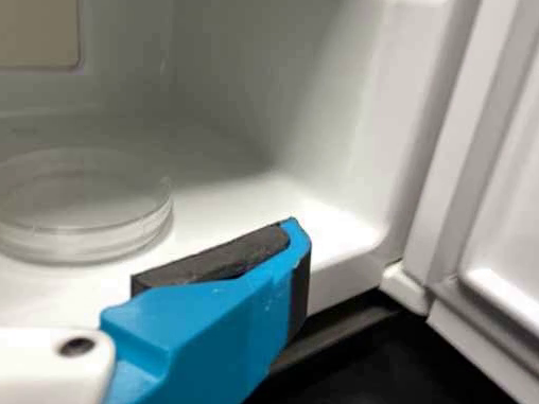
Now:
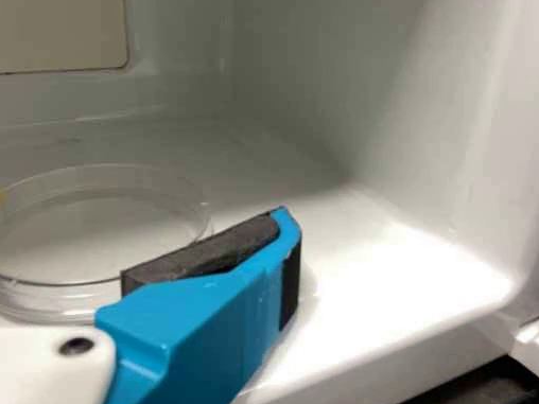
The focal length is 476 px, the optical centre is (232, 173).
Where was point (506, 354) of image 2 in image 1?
[376, 287]
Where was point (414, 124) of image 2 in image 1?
[317, 123]
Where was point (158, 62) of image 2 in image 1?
[106, 62]
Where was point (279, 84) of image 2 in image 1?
[213, 87]
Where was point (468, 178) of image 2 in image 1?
[352, 162]
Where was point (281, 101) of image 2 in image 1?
[214, 101]
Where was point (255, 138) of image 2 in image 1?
[192, 131]
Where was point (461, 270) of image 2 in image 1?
[347, 227]
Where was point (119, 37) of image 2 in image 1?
[72, 39]
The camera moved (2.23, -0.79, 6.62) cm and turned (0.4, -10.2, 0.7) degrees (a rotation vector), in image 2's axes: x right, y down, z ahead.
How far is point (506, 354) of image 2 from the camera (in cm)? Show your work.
Same point in image 1: (376, 287)
Lens distortion: small
Corrected for the turn = (376, 287) rotated by (-0.4, 10.2, -0.7) degrees = (477, 297)
Shift in y = 297 − 354 = -57 px
Pixels from centre = 297 − 173 = 124 px
Depth = (focal length × move down − pixels from centre × move ahead) / shift = (476 × (-0.79) − 124 × 6.62) / (-57) = (-376.04 − 820.88) / (-57) = -1196.92 / (-57) = 21.0 cm
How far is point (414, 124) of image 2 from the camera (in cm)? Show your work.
Same point in image 1: (317, 123)
Lens distortion: small
Corrected for the turn = (317, 123) rotated by (-0.4, 10.2, -0.7) degrees = (408, 122)
Shift in x = 408 − 414 = -6 px, too small to triangulate
Depth ≈ 22.6 cm
